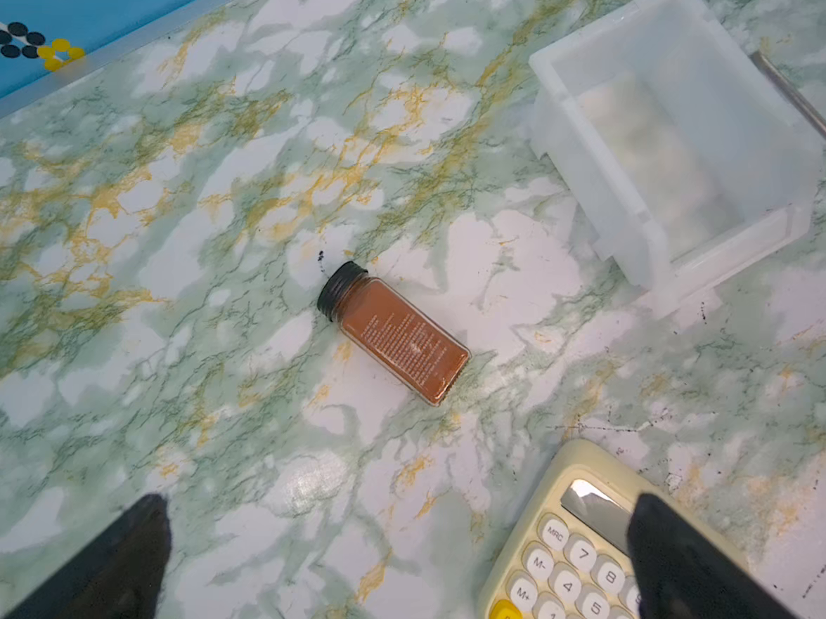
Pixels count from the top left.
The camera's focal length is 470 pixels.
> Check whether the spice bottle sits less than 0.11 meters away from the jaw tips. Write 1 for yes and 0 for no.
0
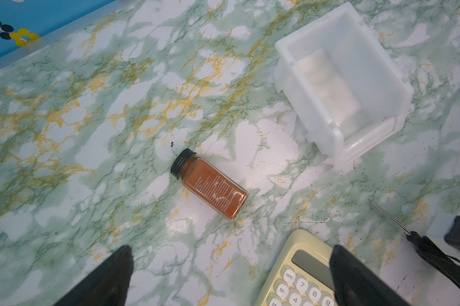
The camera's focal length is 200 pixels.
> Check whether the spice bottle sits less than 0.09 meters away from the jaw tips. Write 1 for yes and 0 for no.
0
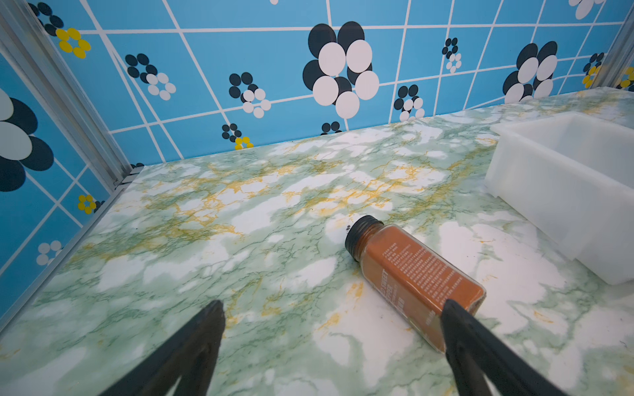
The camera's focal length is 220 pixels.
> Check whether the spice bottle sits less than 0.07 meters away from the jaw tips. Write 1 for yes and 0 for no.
0
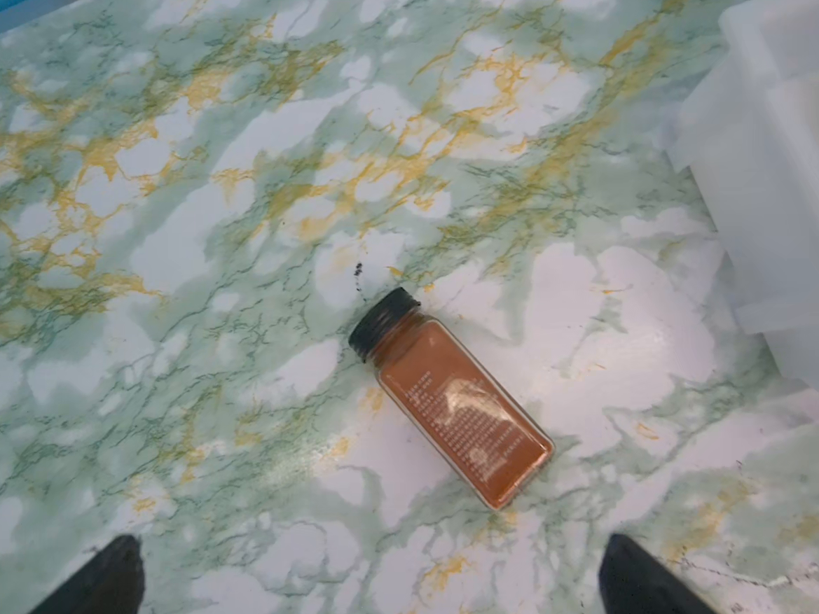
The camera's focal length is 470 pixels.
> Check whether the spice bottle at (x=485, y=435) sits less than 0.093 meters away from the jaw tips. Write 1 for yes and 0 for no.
0
